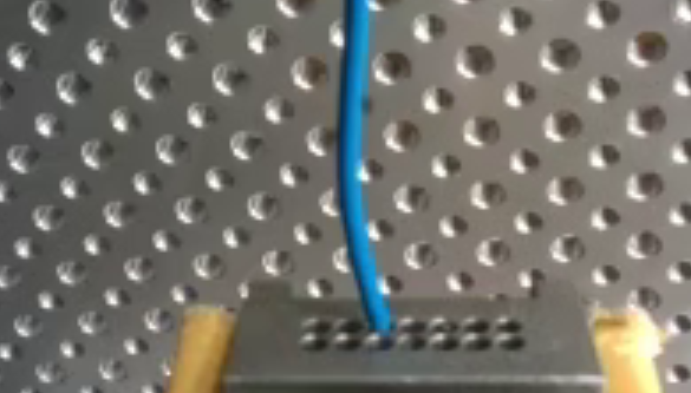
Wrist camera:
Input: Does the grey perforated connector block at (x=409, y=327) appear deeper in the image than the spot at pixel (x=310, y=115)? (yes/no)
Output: No
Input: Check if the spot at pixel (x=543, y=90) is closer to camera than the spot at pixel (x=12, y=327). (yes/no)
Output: Yes
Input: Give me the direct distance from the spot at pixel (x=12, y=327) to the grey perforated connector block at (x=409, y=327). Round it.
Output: Roughly 23 cm
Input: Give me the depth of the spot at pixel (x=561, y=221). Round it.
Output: Roughly 28 cm
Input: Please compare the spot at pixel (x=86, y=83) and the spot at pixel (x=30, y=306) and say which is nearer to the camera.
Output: The spot at pixel (x=86, y=83)
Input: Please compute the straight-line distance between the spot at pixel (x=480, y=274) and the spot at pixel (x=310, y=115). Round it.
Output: Roughly 7 cm
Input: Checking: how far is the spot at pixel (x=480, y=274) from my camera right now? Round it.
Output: Roughly 29 cm
